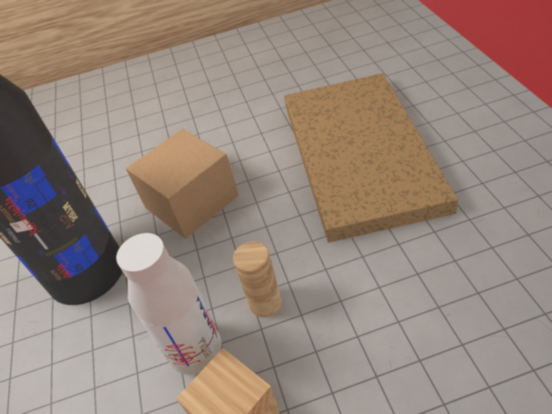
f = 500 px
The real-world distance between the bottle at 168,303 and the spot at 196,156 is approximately 0.19m.
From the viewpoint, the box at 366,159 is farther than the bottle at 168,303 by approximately 0.17m.
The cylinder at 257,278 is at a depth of 0.38m.
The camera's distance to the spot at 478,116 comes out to 0.55m.
